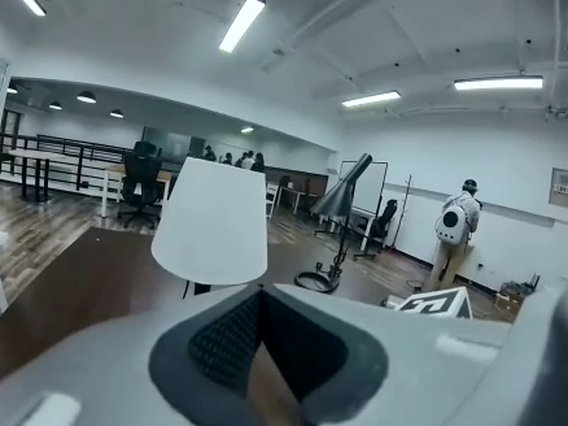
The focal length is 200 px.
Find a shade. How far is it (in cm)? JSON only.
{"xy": [210, 238], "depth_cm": 27.3}
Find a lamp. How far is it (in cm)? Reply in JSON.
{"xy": [337, 203], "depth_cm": 64.5}
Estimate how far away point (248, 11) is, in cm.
162.9
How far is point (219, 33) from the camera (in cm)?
280.8
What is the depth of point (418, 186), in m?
3.21
